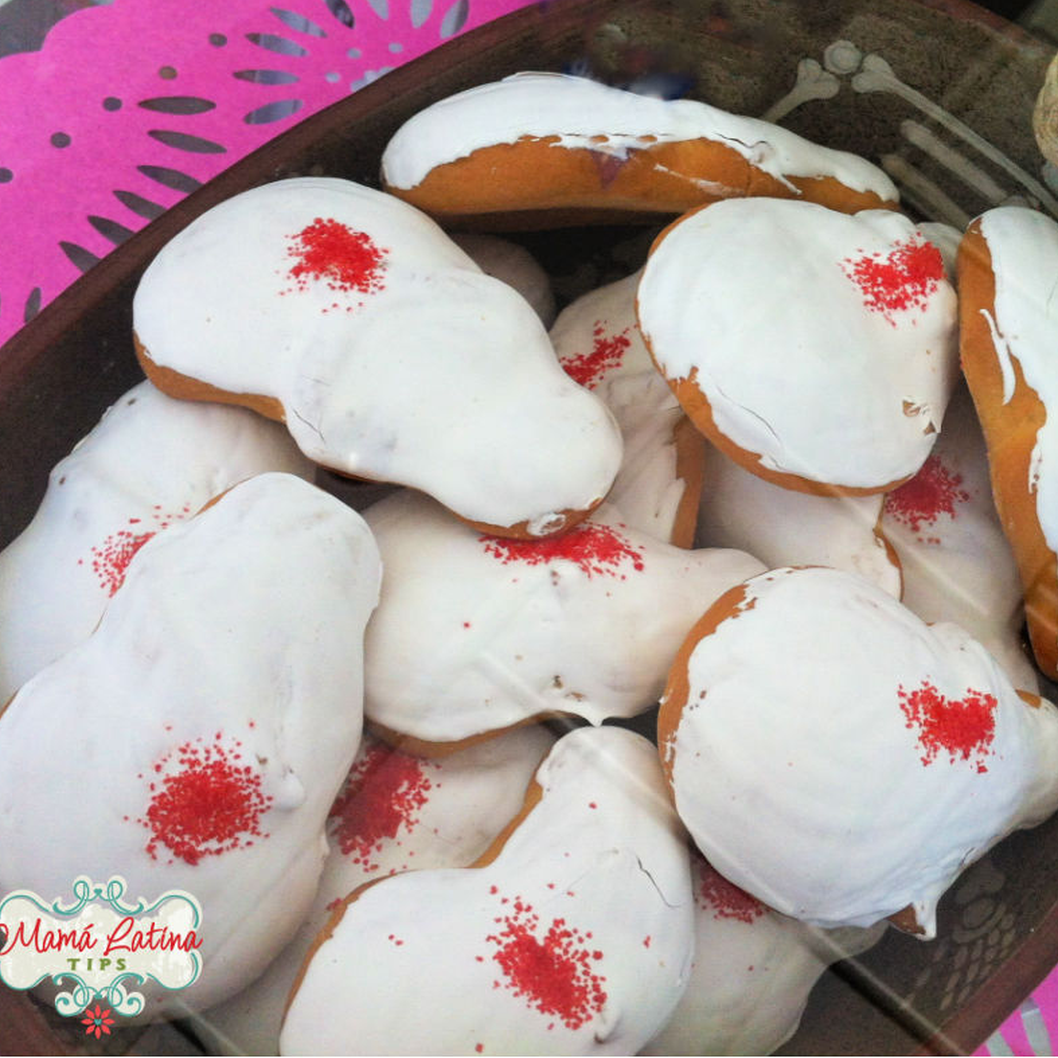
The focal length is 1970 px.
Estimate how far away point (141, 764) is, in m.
0.406
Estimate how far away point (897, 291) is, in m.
0.470
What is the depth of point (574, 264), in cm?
52.1
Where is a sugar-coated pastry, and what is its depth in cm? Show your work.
Position in the image: (605, 153)
Opposite edges: (387, 145), (891, 182)
Span in the image = sqrt((891 - 387)**2 + (182 - 145)**2) = 505 px
Actual span ~ 12.5 cm
Distance = focal length * actual span / span in the image = 1970 * 12.5 / 505 = 48.8 cm
